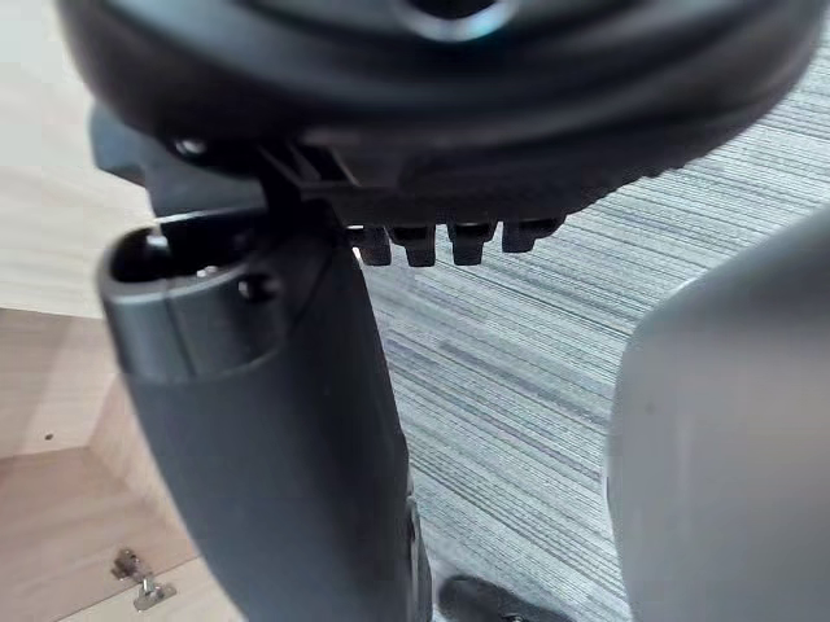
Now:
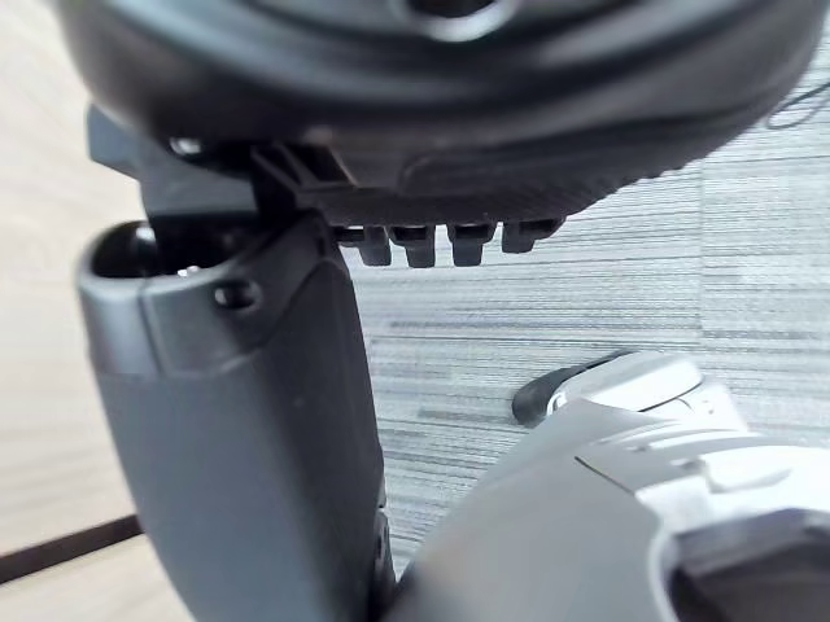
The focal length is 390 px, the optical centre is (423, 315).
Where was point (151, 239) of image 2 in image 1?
on the gripper
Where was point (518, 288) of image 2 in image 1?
[587, 261]
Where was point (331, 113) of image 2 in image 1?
on the gripper
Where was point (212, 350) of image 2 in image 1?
moved
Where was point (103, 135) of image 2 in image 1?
on the gripper
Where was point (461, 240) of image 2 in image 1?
on the gripper
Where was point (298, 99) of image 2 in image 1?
on the gripper
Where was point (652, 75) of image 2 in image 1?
on the gripper
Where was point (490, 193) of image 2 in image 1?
on the gripper
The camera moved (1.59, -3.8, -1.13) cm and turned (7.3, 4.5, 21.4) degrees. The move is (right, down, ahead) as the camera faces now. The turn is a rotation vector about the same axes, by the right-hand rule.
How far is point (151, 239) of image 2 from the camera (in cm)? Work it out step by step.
Match in image 1: it moves with the camera, so can't triangulate
Depth by eye ≈ 5.6 cm
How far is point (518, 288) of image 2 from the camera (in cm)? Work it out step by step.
Match in image 1: (587, 261)
Lens distortion: small
Without the rotation = (587, 261) rotated by (-7.3, -4.5, -21.4) degrees = (530, 263)
Shift in y = 263 - 288 = -25 px
Pixels from centre = 263 - 315 = -52 px
Depth = (focal length · move down - pixels from centre · move ahead) / shift = (390 · (-3.8) - (-52) · (-1.13)) / (-25) = (-1482 - 58.76) / (-25) = -1540.76 / (-25) = 61.6 cm
